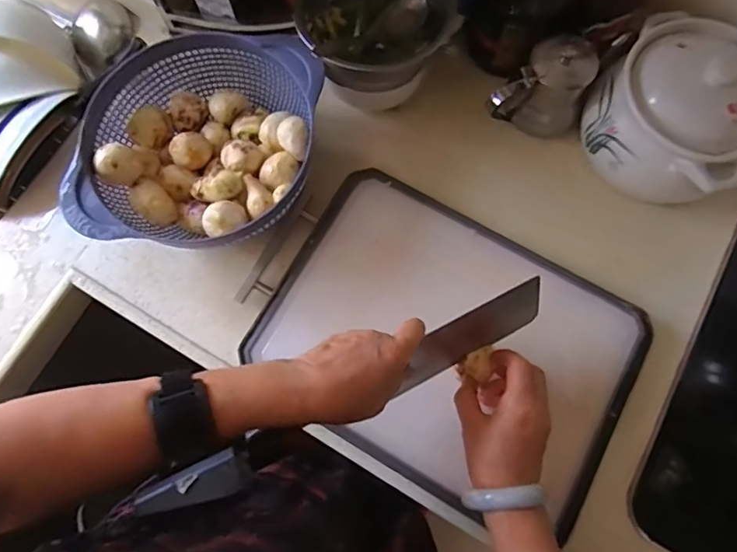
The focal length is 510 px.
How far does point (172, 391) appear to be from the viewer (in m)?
0.353

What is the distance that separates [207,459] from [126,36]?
0.587 metres

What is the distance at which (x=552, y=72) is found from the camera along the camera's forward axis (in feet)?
1.748

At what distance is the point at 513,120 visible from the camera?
0.606 meters

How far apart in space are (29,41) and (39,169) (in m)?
0.153

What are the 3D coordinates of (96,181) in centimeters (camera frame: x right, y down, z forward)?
(-28.0, -9.7, 51.9)

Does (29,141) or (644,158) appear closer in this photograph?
(644,158)

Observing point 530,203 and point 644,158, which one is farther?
point 530,203

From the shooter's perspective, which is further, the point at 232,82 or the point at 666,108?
the point at 232,82

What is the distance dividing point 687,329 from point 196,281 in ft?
1.809

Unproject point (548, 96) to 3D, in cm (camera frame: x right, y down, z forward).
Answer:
(20.0, -20.1, 55.3)

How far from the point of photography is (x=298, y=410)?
1.217ft

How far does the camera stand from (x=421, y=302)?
1.829 feet

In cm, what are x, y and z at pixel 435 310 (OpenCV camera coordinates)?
(7.3, 3.7, 55.2)

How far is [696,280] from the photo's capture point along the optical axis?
560 millimetres

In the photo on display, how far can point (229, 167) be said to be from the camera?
537 mm

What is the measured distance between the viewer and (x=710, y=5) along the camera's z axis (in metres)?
0.500

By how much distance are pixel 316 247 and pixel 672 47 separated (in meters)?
0.415

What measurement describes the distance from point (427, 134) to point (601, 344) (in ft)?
1.018

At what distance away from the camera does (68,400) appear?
33.5 cm

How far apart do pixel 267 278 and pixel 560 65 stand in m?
0.391
